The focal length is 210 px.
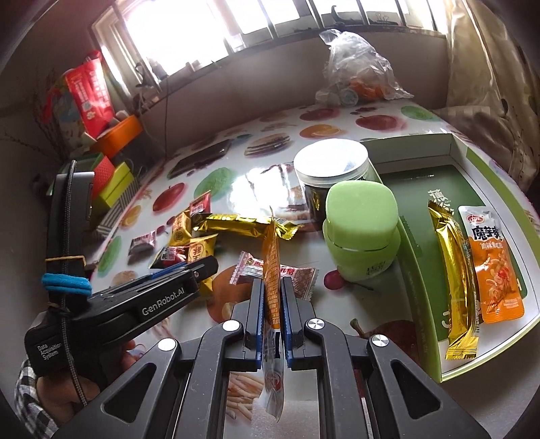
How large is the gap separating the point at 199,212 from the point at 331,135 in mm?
256

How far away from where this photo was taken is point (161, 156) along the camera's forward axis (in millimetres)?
646

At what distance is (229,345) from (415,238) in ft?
0.556

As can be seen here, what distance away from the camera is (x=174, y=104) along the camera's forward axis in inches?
21.26

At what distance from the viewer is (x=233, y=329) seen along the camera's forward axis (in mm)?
75

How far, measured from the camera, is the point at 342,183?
0.136 meters

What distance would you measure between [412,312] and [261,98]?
2.045ft

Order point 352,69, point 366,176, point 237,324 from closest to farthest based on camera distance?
point 237,324
point 366,176
point 352,69

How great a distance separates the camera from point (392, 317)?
12.3 centimetres

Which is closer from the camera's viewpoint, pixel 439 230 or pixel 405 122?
pixel 439 230

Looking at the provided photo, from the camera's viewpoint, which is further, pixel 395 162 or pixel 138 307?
pixel 395 162

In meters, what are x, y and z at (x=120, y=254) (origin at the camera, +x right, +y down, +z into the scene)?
(-0.276, 0.046, 0.316)

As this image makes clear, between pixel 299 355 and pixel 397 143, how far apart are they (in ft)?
0.819

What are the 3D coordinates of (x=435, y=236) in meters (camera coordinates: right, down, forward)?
(0.148, 0.006, 0.142)

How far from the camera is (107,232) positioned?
422 mm

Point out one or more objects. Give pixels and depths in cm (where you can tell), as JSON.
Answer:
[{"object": "fruit-print table", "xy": [371, 297], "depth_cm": 14.0}, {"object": "green tray", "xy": [421, 274]}, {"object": "gold bar", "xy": [453, 280]}, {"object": "dark jar", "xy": [332, 176], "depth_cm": 15.5}, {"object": "orange sachet", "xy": [270, 260]}]

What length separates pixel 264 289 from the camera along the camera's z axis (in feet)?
0.366

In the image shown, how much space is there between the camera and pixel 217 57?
454 millimetres
